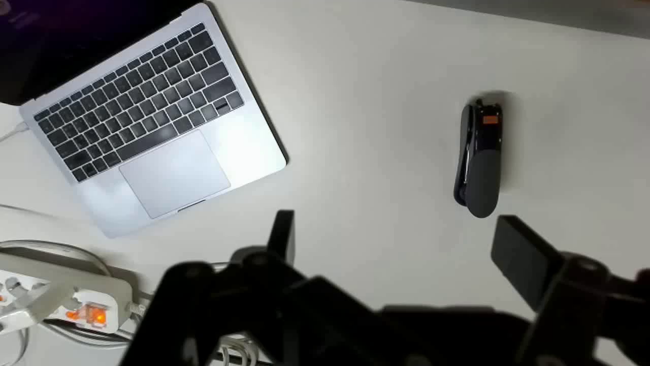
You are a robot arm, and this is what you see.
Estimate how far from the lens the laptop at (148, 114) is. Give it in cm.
About 48.4 centimeters.

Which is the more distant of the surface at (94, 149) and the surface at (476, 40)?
The surface at (94, 149).

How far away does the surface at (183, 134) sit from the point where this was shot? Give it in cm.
About 49.0 centimeters.

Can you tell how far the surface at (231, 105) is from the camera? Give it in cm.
About 46.8 centimeters.

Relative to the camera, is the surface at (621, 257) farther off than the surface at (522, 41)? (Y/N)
Y.

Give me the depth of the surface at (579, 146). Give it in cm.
About 45.1 centimeters.

